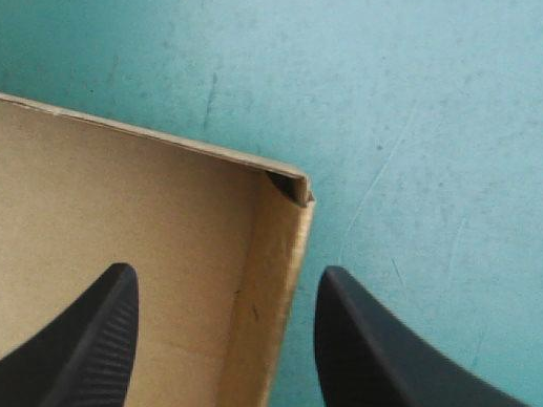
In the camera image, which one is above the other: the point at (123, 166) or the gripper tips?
The point at (123, 166).
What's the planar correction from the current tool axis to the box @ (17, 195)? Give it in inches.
Left by 3.7 inches; down by 1.0 inches.
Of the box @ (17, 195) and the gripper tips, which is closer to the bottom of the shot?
The gripper tips.
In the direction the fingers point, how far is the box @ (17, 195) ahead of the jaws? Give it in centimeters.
11.6 centimeters.
